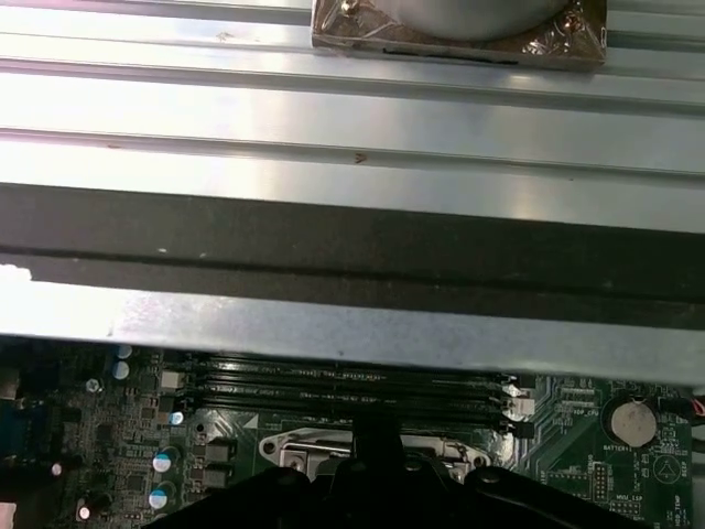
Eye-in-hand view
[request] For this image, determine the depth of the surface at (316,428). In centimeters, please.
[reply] around 19.4 cm
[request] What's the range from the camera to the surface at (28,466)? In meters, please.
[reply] around 0.188 m
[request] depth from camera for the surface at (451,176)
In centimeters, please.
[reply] around 23.7 cm
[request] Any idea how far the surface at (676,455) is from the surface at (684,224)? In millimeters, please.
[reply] around 119 mm
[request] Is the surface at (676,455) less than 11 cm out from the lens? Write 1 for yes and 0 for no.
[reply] 0
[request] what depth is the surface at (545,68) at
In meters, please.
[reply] around 0.241 m
